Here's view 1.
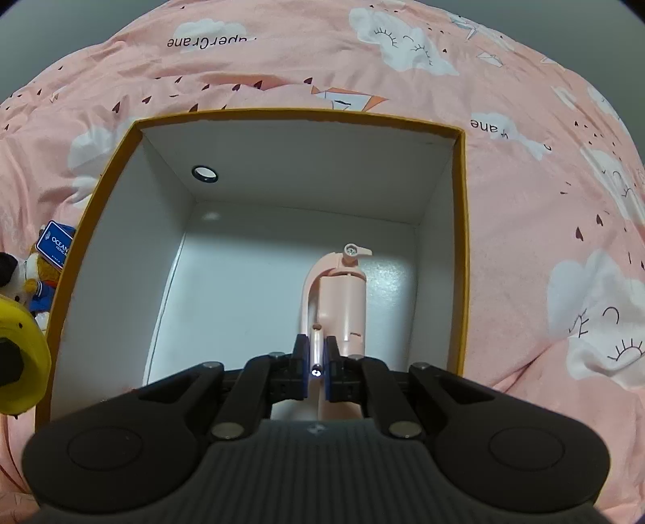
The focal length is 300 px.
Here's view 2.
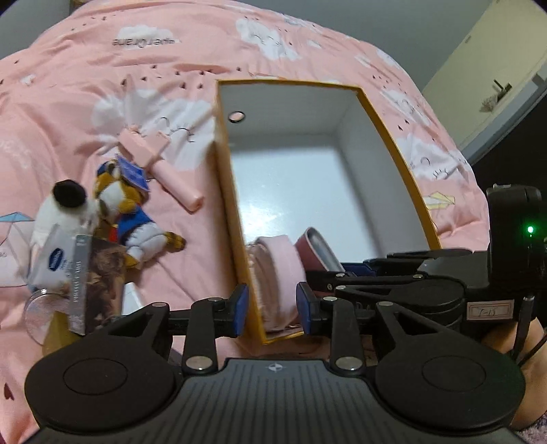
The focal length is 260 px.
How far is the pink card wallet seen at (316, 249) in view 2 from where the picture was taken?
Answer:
0.229m
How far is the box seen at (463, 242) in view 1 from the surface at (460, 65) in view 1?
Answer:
0.601m
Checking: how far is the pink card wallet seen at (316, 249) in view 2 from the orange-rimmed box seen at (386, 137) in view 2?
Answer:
0.199m
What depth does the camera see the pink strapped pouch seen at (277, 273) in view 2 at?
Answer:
0.202m
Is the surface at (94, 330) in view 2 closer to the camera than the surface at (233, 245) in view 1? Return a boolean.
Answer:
true
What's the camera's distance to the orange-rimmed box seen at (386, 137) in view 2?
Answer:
0.308m
